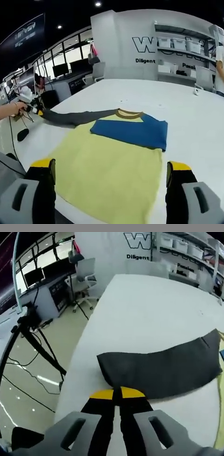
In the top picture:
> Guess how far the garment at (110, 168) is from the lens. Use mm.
About 234 millimeters.
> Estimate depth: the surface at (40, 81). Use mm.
About 2406 millimeters.
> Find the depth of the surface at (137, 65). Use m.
About 2.395 meters.
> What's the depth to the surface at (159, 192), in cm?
About 15.2 centimeters.
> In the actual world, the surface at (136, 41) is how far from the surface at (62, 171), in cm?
About 285.9 centimeters.
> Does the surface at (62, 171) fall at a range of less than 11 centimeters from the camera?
No.
